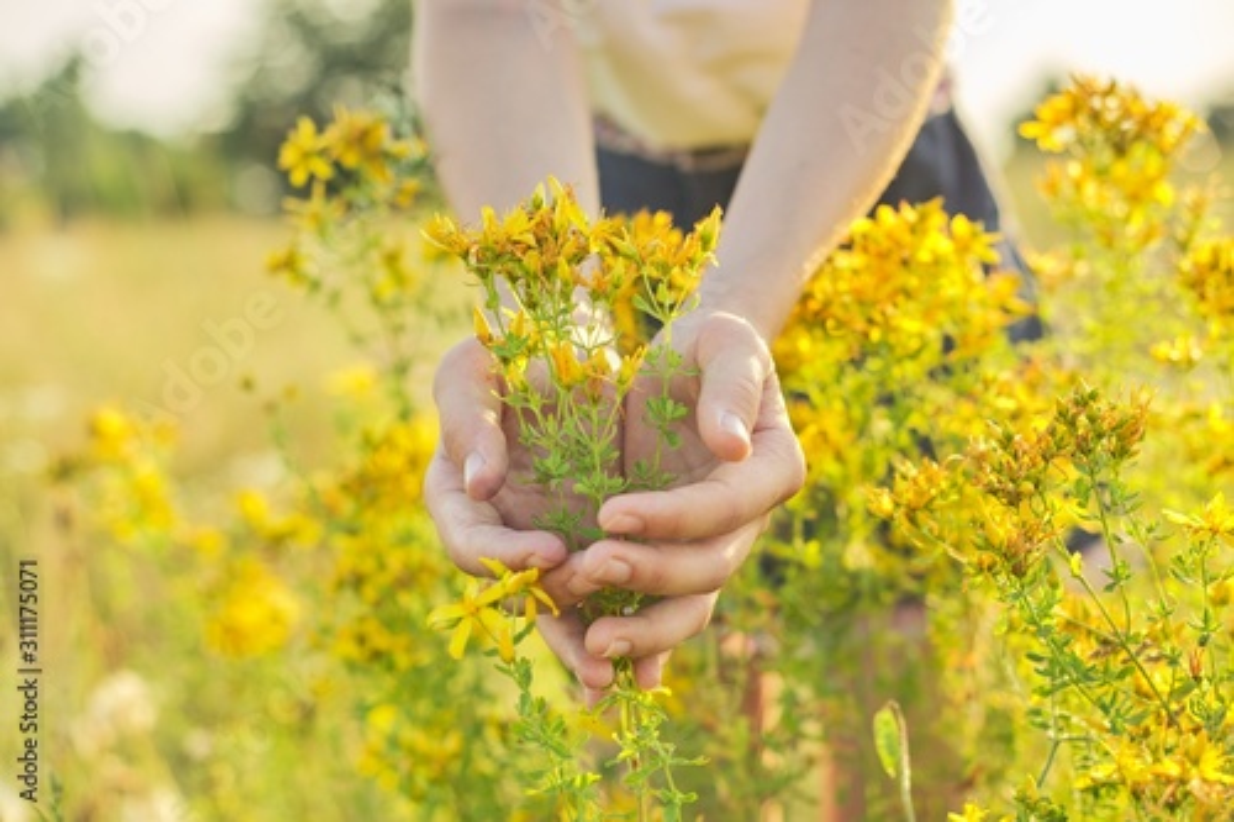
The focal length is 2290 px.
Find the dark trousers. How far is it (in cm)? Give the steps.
Location: (914, 181)
Opposite edges: (603, 176), (998, 206)
Size in the image = sqrt((998 - 603)**2 + (206 - 176)**2) = 396 px
Physical size ~ 30.0 cm
Depth = focal length * physical size / size in the image = 2290 * 30.0 / 396 = 173.5 cm
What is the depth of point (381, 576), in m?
1.73
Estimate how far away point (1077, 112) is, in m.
1.52
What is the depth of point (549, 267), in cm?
109.2
